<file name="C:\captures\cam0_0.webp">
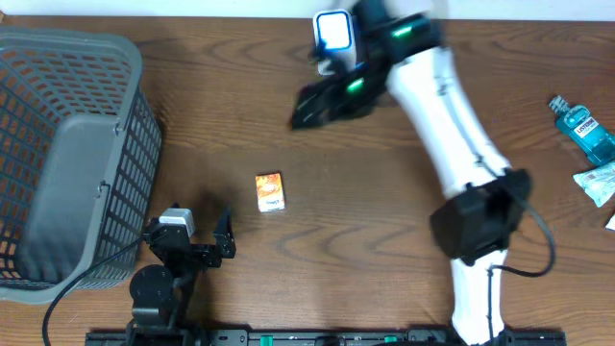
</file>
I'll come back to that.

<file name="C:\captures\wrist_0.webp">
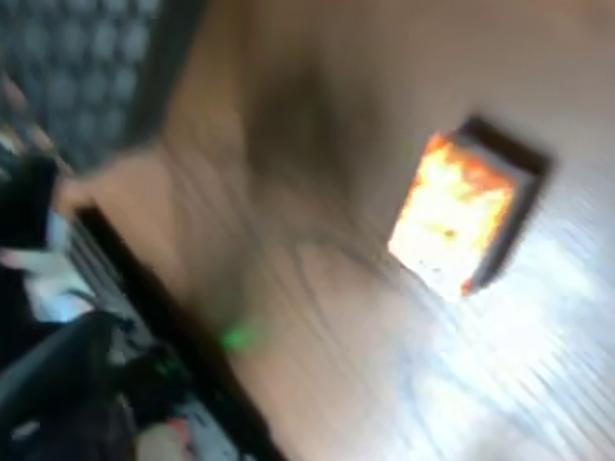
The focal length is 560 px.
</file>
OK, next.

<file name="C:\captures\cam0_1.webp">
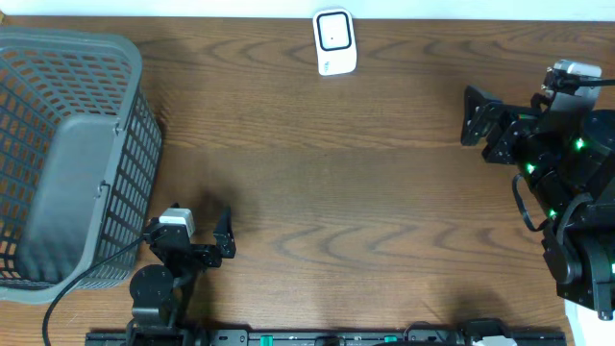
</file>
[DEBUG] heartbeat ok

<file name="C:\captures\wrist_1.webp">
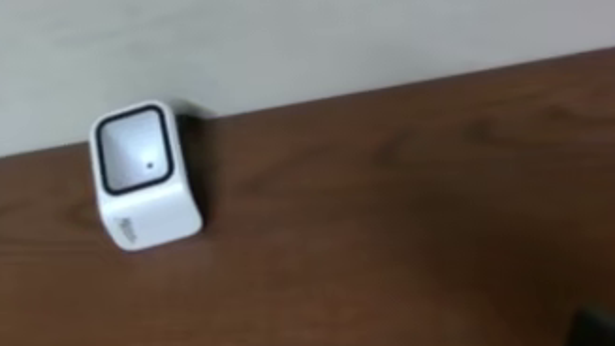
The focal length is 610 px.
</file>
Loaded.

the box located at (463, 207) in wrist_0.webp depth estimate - 26.3 cm
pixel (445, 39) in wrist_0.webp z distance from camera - 28.1 cm
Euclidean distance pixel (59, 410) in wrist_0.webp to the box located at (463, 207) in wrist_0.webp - 20.3 cm
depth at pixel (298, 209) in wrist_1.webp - 58.8 cm
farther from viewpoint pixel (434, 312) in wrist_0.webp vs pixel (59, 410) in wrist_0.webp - Pixel (434, 312) in wrist_0.webp
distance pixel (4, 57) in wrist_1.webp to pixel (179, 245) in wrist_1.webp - 26.2 cm
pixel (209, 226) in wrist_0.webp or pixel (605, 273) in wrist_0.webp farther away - Pixel (209, 226) in wrist_0.webp
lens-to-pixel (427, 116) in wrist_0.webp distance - 29.9 cm
